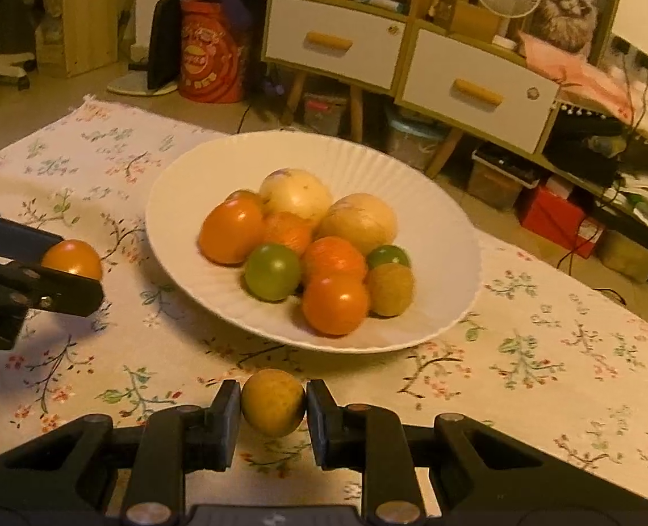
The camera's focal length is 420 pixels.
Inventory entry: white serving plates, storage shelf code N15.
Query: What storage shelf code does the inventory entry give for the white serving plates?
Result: The storage shelf code is N15.
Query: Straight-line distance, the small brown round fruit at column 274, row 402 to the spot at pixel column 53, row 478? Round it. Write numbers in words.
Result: Nine centimetres.
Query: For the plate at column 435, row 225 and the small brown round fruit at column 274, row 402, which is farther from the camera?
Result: The plate.
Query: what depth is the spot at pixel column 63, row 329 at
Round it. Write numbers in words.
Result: Twenty centimetres.
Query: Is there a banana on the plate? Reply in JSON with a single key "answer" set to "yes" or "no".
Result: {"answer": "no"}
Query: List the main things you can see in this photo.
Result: Plate, round fruits, black grippers, floral tablecloth, drawers, storage bins
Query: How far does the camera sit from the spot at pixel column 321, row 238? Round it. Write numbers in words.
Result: Twenty-three centimetres.
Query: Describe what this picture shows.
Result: Black grippers hold small round fruits near a white plate of mixed produce on a floral tablecloth, with a drawer unit and storage boxes in the background.
